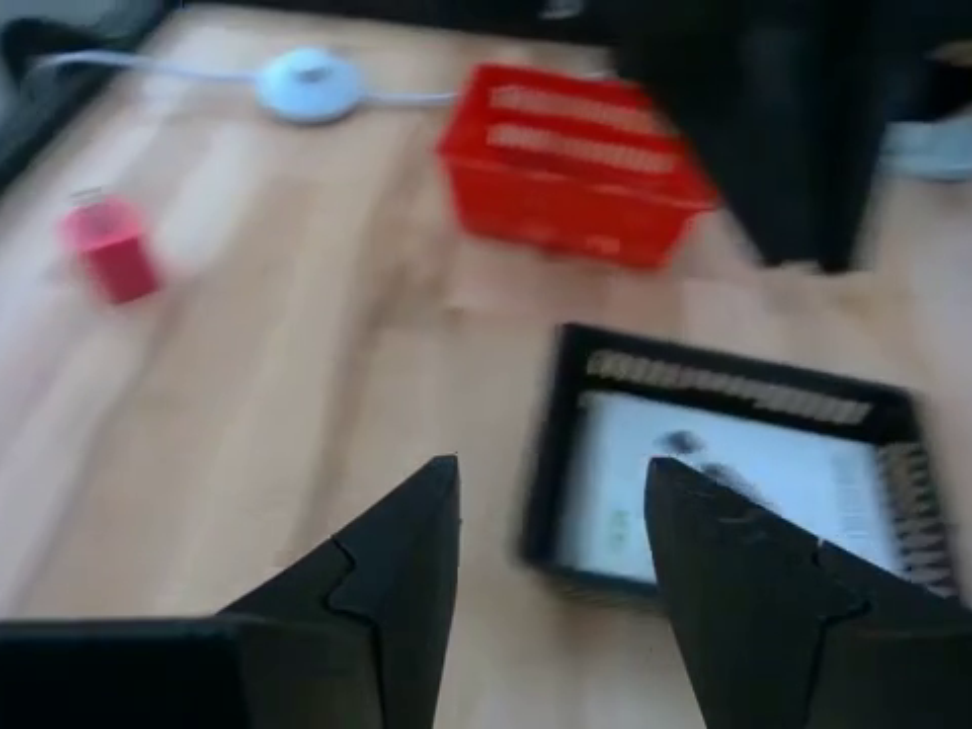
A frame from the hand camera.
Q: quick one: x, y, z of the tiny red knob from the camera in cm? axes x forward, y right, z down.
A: (31.9, -18.9, -6.0)
